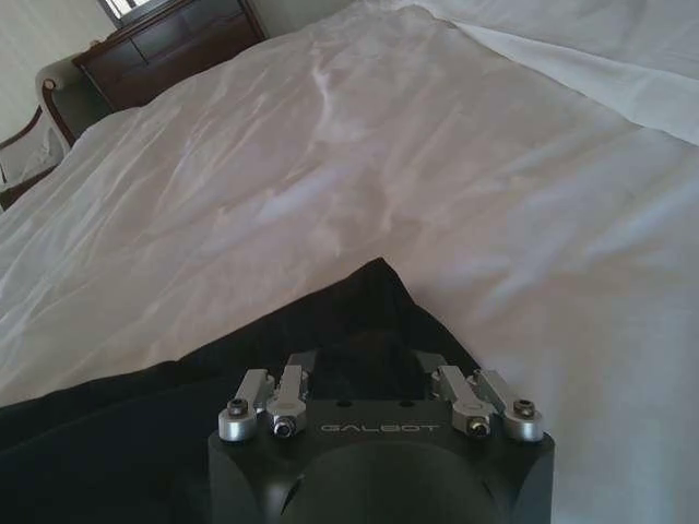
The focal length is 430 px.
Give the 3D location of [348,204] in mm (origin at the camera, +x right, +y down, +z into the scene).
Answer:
(3, -58, 404)

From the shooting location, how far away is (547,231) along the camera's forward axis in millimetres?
274

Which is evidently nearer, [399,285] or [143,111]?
[399,285]

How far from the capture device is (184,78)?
2.786 m

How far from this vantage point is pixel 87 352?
38.7 centimetres

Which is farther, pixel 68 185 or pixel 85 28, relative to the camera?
pixel 85 28

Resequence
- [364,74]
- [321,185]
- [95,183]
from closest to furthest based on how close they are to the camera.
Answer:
[321,185]
[364,74]
[95,183]

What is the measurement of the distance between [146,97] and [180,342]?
118.02 inches

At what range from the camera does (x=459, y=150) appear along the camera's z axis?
38.0 cm

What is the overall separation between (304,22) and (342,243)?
10.709 ft

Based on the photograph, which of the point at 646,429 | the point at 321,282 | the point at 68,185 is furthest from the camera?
the point at 68,185

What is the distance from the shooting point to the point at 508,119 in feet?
1.254

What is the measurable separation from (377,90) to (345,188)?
0.772 ft

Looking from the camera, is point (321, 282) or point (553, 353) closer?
point (553, 353)

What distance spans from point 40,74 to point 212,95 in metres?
2.107

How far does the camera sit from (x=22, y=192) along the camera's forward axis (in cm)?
163.3

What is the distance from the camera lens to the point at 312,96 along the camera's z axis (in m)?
0.715

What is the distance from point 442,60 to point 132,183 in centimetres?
54.3

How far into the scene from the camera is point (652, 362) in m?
0.192

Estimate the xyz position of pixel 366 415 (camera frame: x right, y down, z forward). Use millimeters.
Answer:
(6, 46, 131)

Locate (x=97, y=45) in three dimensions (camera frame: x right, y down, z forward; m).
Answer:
(-1.552, -1.387, 2.654)

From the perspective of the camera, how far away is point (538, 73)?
1.384 feet

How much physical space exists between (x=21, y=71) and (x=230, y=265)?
3.750m
